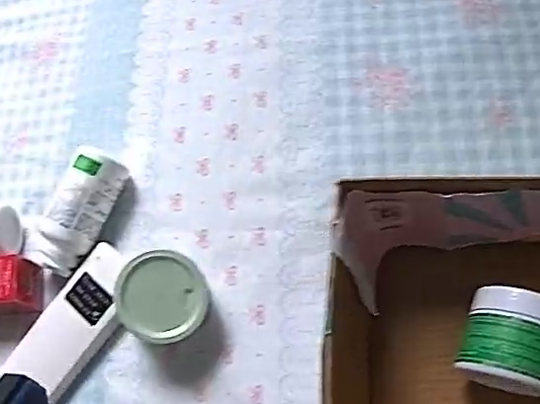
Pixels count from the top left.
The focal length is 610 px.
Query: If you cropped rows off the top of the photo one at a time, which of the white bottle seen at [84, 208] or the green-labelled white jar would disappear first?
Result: the white bottle
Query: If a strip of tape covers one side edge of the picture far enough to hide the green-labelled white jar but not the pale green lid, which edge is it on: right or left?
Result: right
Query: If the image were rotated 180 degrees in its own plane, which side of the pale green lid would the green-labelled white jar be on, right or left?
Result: left
